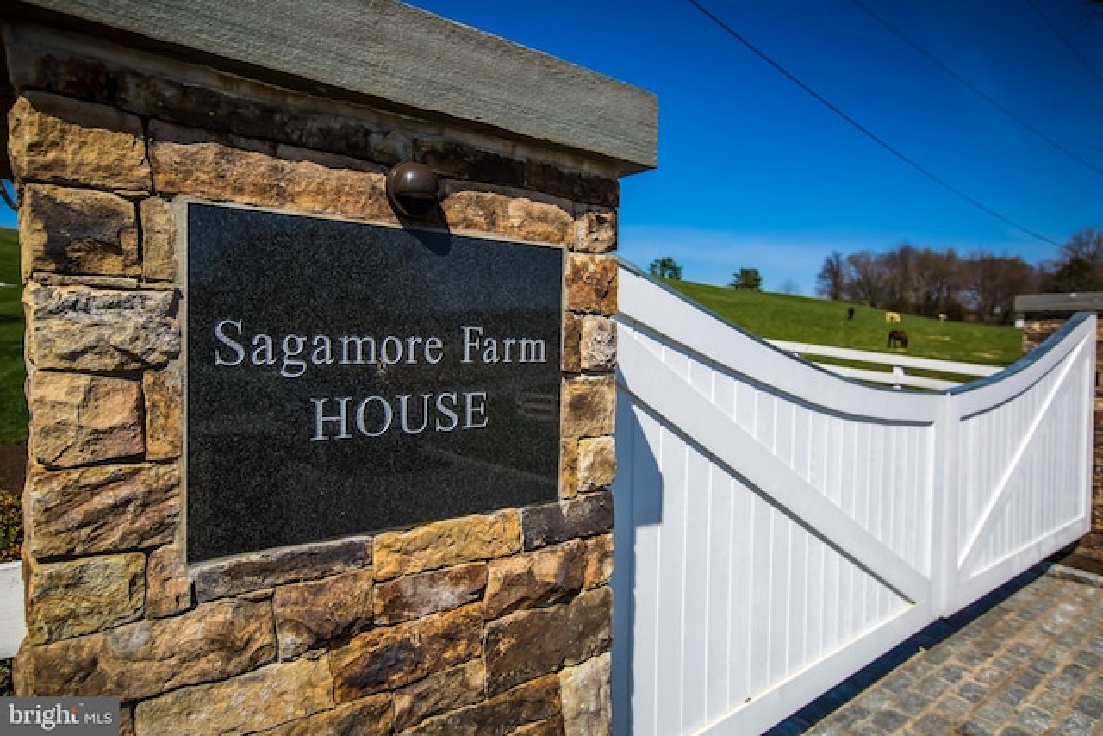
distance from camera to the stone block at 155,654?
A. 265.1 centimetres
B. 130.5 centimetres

B

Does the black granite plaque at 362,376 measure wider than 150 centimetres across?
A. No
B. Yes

A

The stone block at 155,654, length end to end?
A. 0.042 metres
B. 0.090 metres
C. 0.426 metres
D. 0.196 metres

C

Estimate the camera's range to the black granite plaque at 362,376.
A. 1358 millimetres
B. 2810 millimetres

A

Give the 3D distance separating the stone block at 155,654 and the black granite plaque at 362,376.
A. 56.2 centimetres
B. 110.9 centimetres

A

